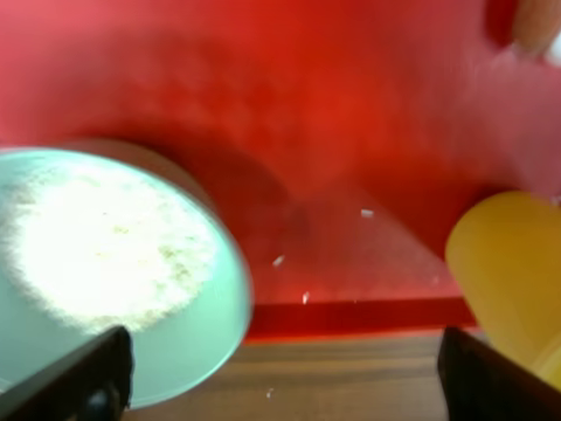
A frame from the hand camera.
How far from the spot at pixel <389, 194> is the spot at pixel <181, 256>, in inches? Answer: around 4.1in
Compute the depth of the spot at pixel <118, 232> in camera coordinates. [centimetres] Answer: around 17.1cm
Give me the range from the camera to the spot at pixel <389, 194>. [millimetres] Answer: around 180mm
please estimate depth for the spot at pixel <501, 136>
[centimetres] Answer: around 17.0cm
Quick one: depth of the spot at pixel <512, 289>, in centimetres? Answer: around 14.7cm
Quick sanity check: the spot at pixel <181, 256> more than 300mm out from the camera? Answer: no
